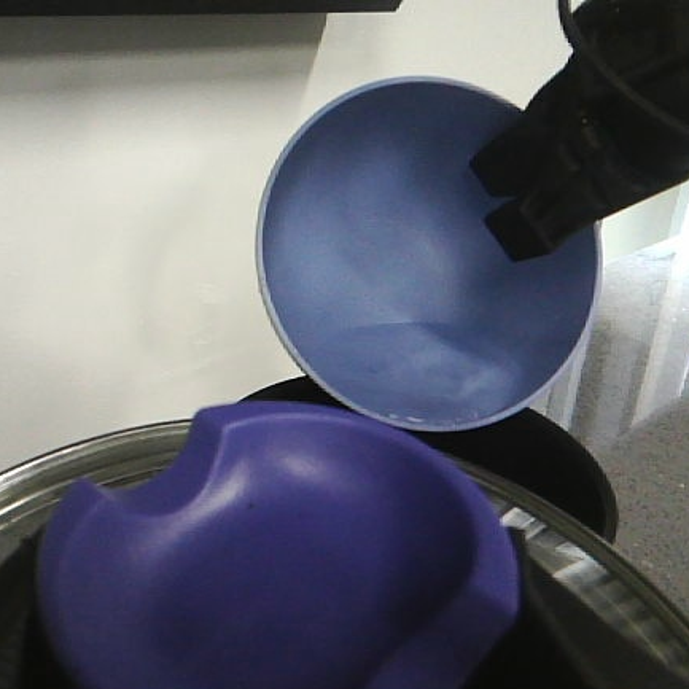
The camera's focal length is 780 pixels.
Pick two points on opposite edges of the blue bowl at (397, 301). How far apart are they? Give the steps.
Real size ≈ 14.6 cm
Edge pixels: (325, 107), (516, 410)
Size in pixels = √((516 - 325)² + (410 - 107)²) = 358 px
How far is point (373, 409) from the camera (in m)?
0.32
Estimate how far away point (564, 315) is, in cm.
33.4
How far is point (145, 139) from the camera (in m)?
0.48
